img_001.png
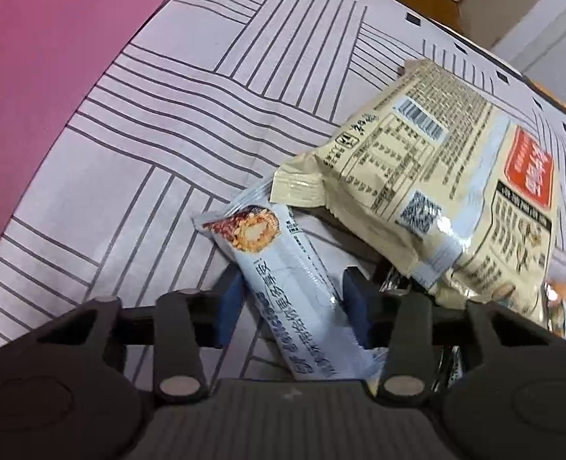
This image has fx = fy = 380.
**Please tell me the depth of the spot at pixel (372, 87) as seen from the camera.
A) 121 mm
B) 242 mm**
B) 242 mm

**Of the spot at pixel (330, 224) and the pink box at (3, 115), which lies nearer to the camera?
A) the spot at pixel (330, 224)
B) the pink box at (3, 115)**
B) the pink box at (3, 115)

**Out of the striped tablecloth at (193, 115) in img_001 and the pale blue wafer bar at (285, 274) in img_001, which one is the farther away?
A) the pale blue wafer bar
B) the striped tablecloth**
B) the striped tablecloth

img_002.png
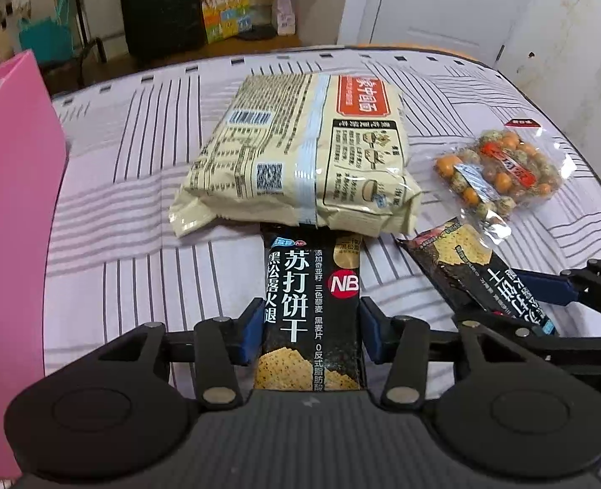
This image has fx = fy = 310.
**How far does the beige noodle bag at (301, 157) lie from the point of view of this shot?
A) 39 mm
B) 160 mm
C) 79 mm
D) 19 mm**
B) 160 mm

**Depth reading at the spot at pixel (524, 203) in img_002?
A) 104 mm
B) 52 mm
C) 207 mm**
C) 207 mm

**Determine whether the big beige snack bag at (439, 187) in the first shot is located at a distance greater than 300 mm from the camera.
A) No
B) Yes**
A) No

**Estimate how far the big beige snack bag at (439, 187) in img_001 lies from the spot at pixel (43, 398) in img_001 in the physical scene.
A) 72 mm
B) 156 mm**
B) 156 mm

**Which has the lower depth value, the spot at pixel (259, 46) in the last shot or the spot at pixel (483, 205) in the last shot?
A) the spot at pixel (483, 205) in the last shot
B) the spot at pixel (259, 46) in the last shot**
A) the spot at pixel (483, 205) in the last shot

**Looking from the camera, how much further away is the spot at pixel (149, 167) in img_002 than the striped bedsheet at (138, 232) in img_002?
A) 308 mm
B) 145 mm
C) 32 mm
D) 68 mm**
C) 32 mm

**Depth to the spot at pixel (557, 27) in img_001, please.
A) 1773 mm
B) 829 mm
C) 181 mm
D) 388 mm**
B) 829 mm

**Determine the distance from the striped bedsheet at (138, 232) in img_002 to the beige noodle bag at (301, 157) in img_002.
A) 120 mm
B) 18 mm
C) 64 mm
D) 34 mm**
A) 120 mm

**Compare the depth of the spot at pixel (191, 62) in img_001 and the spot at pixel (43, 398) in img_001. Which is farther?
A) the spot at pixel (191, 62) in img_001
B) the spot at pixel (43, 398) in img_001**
A) the spot at pixel (191, 62) in img_001

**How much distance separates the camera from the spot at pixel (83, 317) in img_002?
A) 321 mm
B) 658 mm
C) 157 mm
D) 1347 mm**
C) 157 mm

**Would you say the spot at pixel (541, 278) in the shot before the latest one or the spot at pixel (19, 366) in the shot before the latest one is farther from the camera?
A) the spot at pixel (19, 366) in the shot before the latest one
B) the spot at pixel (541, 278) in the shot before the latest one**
B) the spot at pixel (541, 278) in the shot before the latest one

